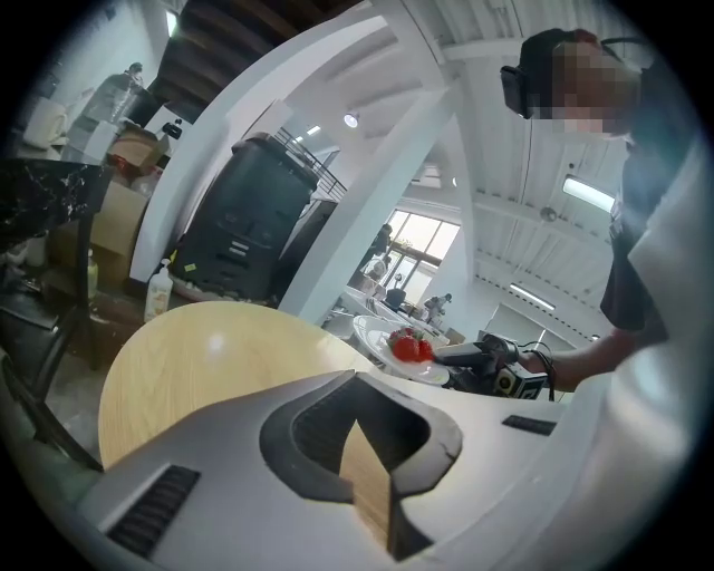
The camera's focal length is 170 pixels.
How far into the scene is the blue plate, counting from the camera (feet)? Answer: I can't see the blue plate here.
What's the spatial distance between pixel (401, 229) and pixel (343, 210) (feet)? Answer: Approximately 17.5 feet.
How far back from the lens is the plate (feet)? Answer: Around 0.8 feet.
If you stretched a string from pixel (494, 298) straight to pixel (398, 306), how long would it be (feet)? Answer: My estimate is 10.8 feet.
